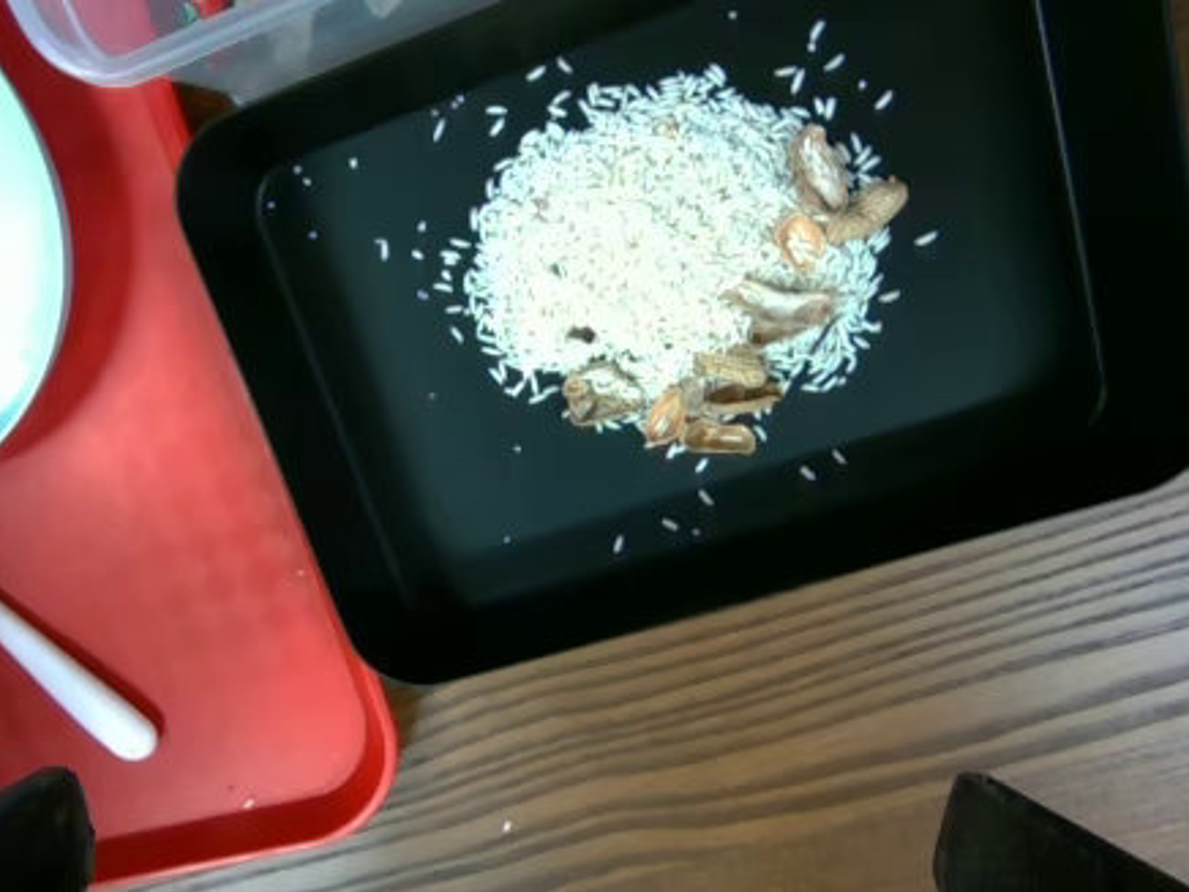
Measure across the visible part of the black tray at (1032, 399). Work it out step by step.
Actual size ≈ 27.0 cm
Edges: (258, 400), (1185, 149)
Apparent size = √((1185 - 258)² + (400 - 149)²) = 960 px
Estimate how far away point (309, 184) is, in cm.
28.9
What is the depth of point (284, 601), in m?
0.330
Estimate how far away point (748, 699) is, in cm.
32.4
